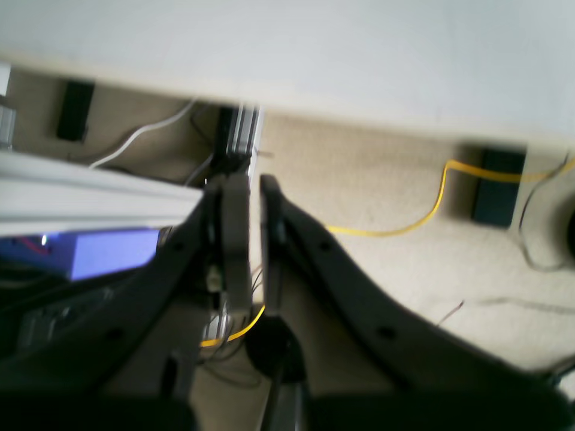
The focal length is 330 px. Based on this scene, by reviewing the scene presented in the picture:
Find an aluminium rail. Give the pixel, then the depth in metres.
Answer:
[17,191], 0.191 metres

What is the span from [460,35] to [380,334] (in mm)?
130

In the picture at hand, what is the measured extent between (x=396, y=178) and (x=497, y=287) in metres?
0.357

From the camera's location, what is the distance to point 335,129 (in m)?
0.880

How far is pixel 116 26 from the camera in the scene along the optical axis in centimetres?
14.6

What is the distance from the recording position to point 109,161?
924 millimetres

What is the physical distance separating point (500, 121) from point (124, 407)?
15.4 centimetres

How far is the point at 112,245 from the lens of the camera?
29.3cm

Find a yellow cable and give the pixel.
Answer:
(430, 210)

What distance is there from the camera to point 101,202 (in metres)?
0.271

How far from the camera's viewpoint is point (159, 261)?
2.95 inches

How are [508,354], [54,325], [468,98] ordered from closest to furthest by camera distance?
[468,98] → [54,325] → [508,354]

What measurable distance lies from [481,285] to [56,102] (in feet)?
4.238

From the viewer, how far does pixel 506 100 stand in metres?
0.136

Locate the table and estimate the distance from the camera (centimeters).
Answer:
(346, 48), 13.8 centimeters

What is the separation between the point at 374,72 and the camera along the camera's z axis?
13.7 centimetres

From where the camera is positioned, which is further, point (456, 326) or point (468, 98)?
point (456, 326)

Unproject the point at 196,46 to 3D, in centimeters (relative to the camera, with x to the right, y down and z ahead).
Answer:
(-4.1, -7.6, 14.3)

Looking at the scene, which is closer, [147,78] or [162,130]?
[147,78]

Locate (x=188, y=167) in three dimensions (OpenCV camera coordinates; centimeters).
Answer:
(-28.0, -13.7, 90.4)
